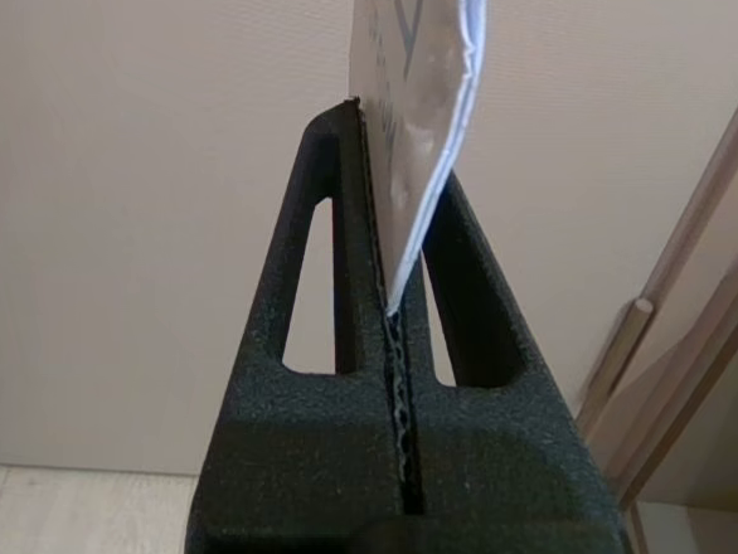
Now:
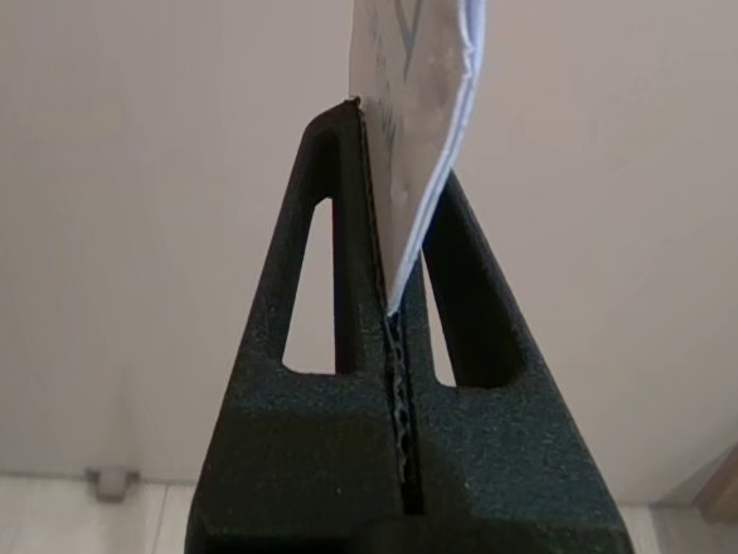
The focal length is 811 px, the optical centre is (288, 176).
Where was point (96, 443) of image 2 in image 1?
out of view
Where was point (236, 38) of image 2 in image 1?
out of view
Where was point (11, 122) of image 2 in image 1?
out of view
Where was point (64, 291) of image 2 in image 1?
out of view
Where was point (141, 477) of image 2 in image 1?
out of view
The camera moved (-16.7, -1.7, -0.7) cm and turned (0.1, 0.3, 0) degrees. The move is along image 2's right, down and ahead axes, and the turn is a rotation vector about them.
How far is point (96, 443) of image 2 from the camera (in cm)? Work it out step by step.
Same point in image 1: out of view, so can't triangulate
Depth ≈ 78.0 cm
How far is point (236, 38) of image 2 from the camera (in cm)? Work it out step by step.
Same point in image 1: out of view, so can't triangulate
Depth ≈ 48.7 cm
